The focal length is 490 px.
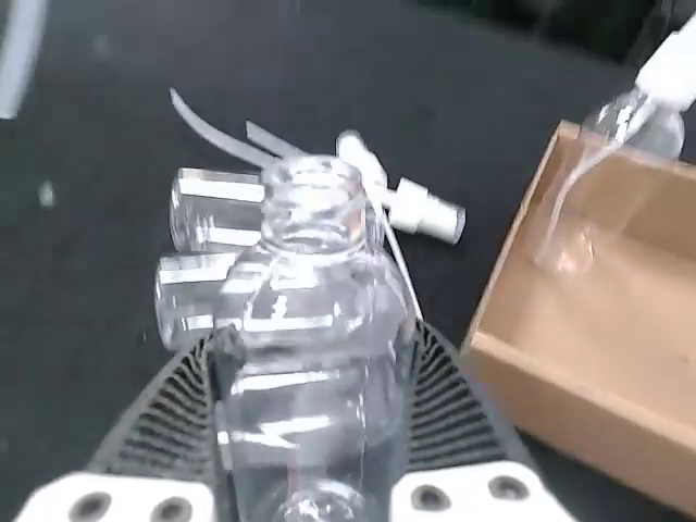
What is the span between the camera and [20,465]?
0.213m

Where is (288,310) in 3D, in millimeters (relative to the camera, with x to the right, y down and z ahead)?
(-11, 12, 103)

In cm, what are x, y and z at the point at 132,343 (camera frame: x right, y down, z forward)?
(-10.4, 4.4, 24.5)

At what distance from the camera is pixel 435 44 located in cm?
38.3

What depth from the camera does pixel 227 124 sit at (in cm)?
33.3

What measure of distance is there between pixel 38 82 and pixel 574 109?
15.03 inches

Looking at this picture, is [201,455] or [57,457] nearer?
[201,455]

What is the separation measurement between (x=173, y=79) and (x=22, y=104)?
10.4 cm

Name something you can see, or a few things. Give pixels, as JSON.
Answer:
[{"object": "clear open-necked bottle", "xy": [310, 315]}]

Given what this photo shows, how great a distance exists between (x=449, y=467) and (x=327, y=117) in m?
0.286

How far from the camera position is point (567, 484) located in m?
0.213

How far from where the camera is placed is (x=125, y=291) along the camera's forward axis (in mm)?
261

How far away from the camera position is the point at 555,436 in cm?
22.1

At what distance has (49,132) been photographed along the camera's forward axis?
0.330m

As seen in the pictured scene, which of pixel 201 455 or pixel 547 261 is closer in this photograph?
pixel 201 455

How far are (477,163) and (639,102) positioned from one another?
0.107 meters

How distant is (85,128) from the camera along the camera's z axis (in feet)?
1.086

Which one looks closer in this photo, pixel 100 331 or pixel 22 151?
pixel 100 331
